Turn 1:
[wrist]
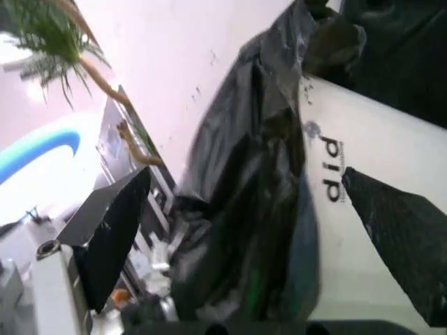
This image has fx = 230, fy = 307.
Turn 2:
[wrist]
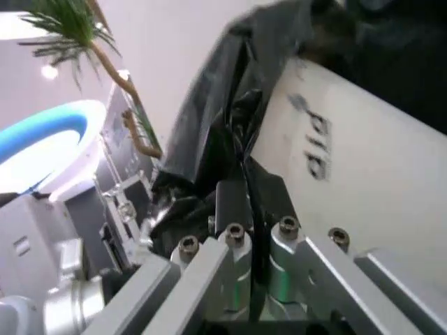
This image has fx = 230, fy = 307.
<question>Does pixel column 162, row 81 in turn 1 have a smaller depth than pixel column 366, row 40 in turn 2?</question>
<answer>No.</answer>
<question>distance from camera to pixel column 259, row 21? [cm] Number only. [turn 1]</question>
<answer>48.0</answer>
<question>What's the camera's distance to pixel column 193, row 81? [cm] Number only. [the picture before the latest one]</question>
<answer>65.7</answer>
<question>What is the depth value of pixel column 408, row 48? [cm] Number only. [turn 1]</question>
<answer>32.4</answer>
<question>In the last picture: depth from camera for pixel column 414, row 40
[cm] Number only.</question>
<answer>32.3</answer>
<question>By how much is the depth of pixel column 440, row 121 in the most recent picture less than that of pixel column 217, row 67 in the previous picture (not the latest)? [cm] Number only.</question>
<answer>26.8</answer>
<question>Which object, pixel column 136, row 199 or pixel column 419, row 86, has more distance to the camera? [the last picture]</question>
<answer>pixel column 136, row 199</answer>
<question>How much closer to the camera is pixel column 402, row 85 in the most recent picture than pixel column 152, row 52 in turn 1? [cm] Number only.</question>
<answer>37.7</answer>
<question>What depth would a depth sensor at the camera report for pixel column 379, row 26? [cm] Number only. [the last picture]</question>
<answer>34.4</answer>
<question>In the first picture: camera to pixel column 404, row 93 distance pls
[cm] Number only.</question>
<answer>34.4</answer>
